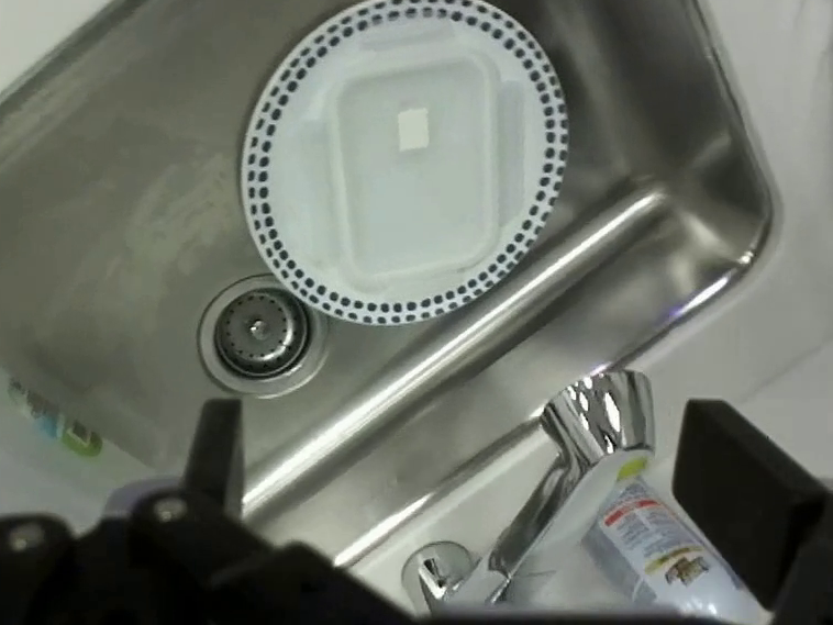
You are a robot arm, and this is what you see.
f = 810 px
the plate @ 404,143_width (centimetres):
27.1
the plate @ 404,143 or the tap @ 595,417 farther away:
plate
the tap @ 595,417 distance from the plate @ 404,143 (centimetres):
30.6
